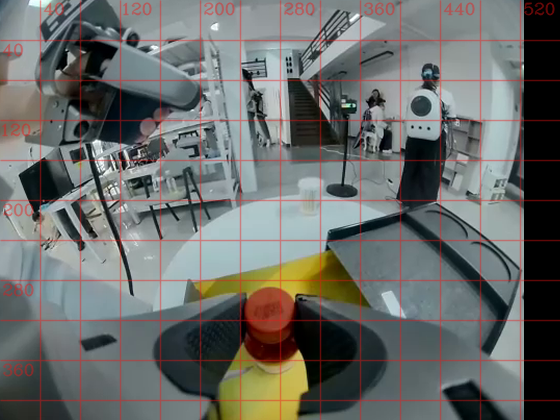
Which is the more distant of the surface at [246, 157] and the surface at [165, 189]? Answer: The surface at [246, 157].
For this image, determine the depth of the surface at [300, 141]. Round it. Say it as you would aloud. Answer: Four hundred twelve centimetres.
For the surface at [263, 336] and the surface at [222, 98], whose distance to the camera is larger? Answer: The surface at [222, 98].
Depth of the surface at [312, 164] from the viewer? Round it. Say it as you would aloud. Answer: Two hundred twenty-eight centimetres.
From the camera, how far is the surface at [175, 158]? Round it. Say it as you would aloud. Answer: One hundred forty-six centimetres.
